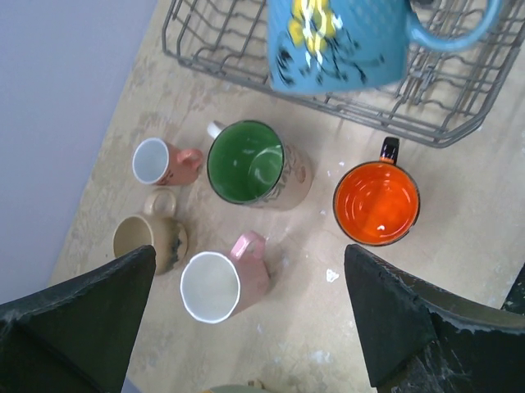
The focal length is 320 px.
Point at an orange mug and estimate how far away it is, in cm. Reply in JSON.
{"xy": [376, 196], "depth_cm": 40.3}
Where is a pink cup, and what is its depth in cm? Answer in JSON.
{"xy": [221, 284], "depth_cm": 45.3}
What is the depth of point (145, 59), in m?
0.615
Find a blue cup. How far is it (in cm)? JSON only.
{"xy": [329, 45], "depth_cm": 15.9}
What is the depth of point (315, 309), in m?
0.430
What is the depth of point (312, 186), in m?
0.449
